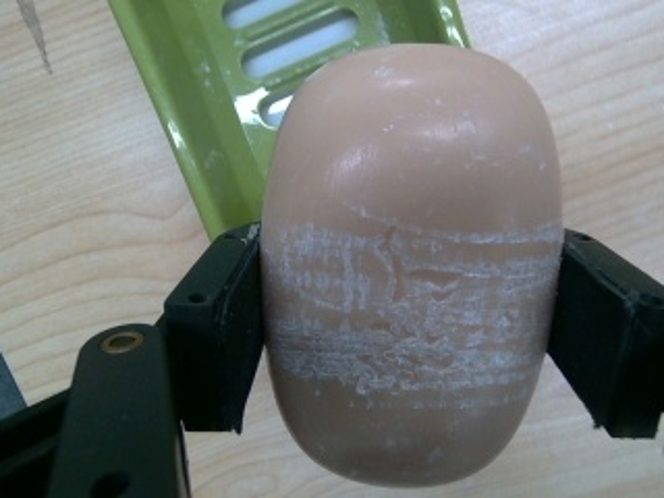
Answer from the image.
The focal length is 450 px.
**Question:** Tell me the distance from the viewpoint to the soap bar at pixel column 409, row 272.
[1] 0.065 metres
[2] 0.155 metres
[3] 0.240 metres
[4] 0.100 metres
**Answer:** 1

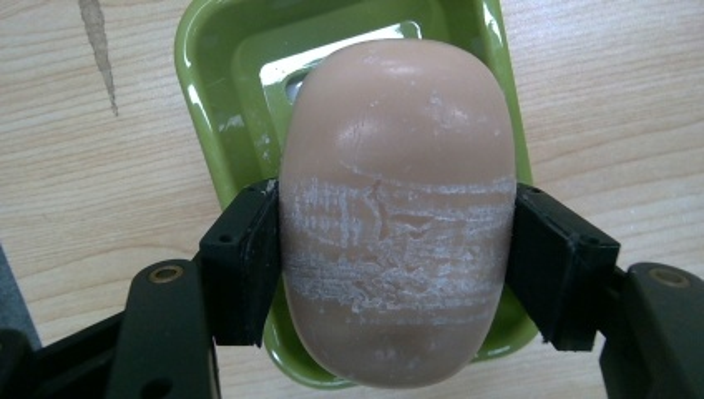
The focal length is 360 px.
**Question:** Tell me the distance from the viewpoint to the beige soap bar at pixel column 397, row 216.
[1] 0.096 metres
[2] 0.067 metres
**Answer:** 2

